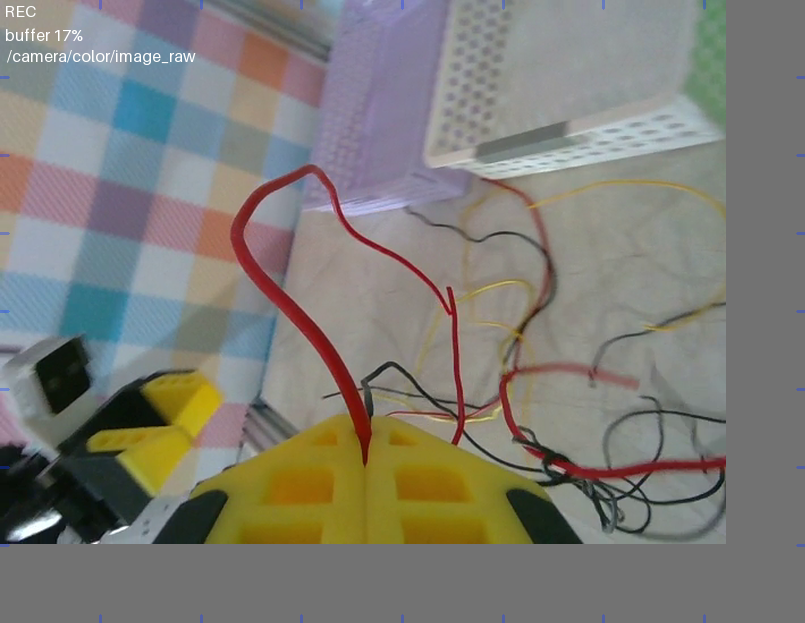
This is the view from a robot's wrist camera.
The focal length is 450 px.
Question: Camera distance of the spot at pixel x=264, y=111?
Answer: Approx. 34.0 inches

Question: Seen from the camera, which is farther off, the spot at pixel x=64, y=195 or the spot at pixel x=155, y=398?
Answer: The spot at pixel x=64, y=195

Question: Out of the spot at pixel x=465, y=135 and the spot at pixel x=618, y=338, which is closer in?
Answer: The spot at pixel x=618, y=338

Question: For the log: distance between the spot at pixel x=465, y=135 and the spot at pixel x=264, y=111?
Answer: Approx. 22.0 inches

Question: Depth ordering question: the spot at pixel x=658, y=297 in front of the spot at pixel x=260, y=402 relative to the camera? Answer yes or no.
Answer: Yes

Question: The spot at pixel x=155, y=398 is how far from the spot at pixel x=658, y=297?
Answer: Approx. 14.2 inches

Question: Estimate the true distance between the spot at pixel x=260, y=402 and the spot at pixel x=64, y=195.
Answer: Approx. 19.1 inches

